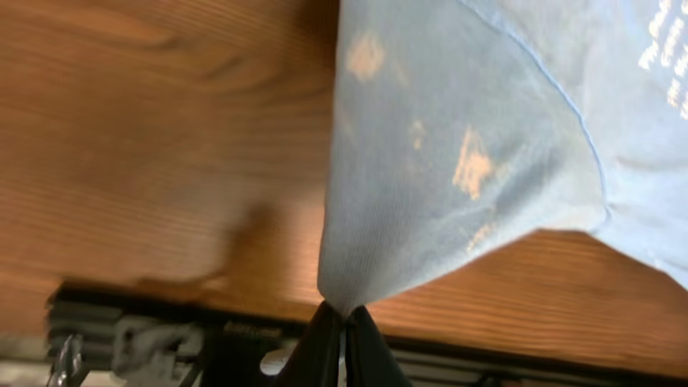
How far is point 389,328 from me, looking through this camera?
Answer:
I'd estimate 33.0 cm.
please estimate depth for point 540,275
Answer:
Roughly 32.5 cm.
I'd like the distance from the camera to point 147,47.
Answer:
Close to 21.5 cm.
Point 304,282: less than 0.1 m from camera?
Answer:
no
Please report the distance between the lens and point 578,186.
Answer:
About 27.7 cm from the camera.
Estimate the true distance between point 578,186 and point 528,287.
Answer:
Close to 10.9 cm.
